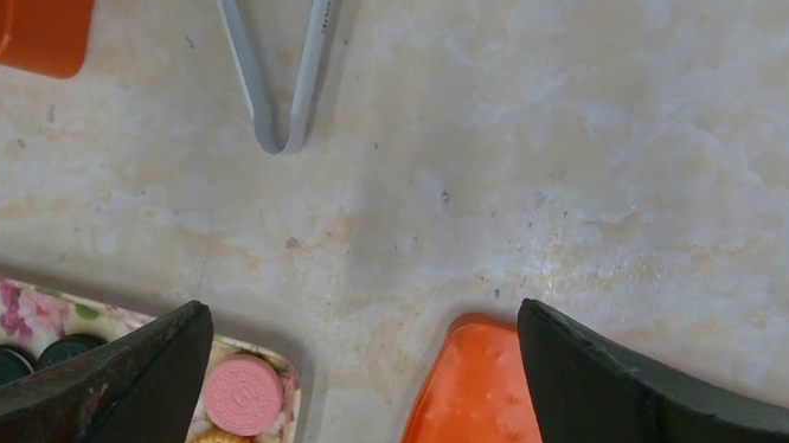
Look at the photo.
From the camera's view, the pink cookie is located, with respect to the hand, on the left.
In the image, the sideways direction away from the floral tray at [24, 314] for the gripper is right.
The vertical direction in the picture that takes the pink cookie to the floral tray at [24, 314] is up.
